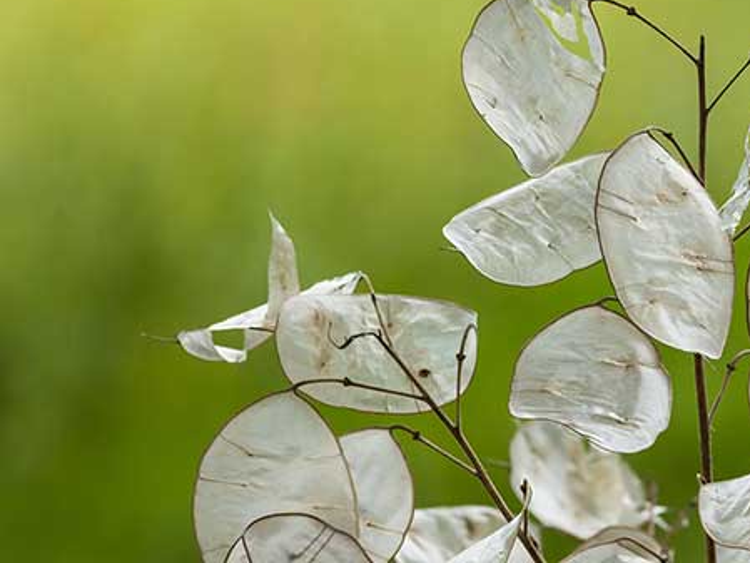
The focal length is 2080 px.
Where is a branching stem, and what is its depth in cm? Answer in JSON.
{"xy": [647, 22], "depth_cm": 40.1}
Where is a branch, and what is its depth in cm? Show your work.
Position in the image: (356, 386)
Opposite edges: (293, 385), (423, 398)
Apparent span = sqrt((423 - 293)^2 + (398 - 385)^2) = 131 px
Physical span: about 2.5 cm
Depth = focal length * physical span / apparent span = 2080 * 2.5 / 131 = 39.7 cm
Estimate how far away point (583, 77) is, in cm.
39.6
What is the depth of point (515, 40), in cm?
39.6
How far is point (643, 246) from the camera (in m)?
0.38
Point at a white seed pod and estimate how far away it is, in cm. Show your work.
Position in the image: (665, 248)
Opposite edges: (625, 141), (710, 358)
Apparent span = sqrt((710 - 625)^2 + (358 - 141)^2) = 233 px
Physical span: about 4.3 cm
Depth = focal length * physical span / apparent span = 2080 * 4.3 / 233 = 38.4 cm
